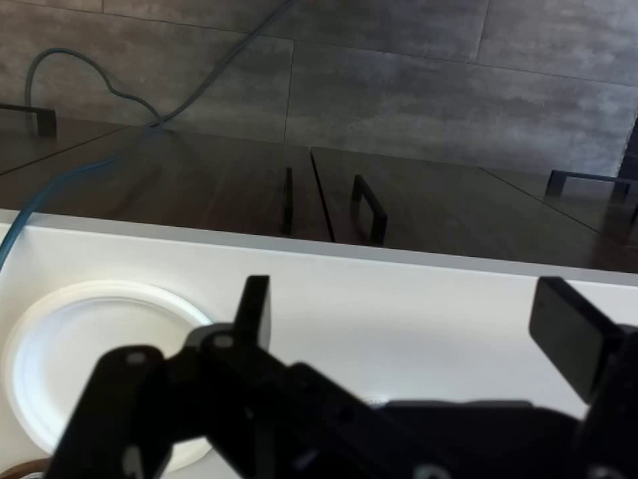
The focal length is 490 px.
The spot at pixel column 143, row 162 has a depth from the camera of 82 cm.
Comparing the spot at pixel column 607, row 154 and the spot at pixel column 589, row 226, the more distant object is the spot at pixel column 607, row 154.
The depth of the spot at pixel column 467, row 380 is 52 cm.
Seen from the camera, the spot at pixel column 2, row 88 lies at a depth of 122 cm.
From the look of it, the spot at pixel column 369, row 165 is 110 cm from the camera.
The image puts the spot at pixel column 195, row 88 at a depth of 124 cm.
